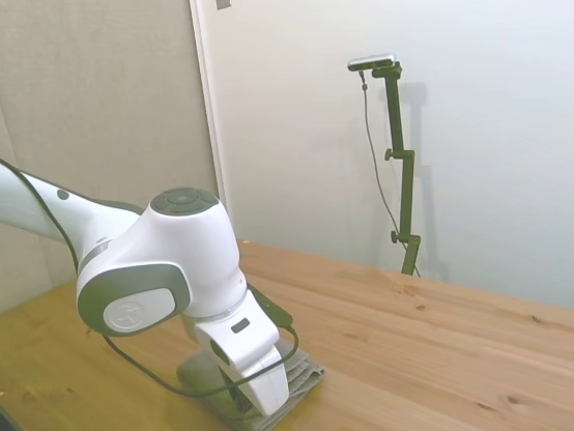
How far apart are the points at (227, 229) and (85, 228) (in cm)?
18.0
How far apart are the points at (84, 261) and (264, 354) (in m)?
0.220
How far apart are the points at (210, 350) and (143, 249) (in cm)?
21.2
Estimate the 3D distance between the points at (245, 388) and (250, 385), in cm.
4.7
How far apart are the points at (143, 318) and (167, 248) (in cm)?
7.4
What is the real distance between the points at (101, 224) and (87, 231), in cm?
1.9
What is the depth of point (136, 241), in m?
0.410
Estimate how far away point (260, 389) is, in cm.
43.8
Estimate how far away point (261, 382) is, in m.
0.438
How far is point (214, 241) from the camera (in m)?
0.421
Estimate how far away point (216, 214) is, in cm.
42.3
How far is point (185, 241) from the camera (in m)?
0.410
